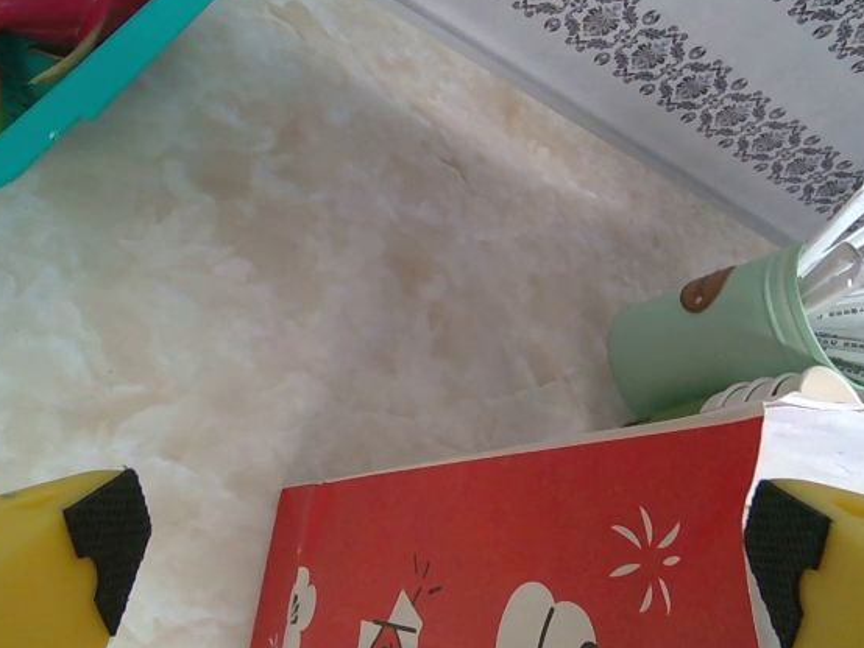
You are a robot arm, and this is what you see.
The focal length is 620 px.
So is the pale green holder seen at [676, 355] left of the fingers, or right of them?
Right.
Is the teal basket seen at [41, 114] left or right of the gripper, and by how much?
Left: 146 mm.
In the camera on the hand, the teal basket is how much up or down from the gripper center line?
Up: 30 mm.
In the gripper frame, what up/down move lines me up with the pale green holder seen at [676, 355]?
Down: 171 mm.
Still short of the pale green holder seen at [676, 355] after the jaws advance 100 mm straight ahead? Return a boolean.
True
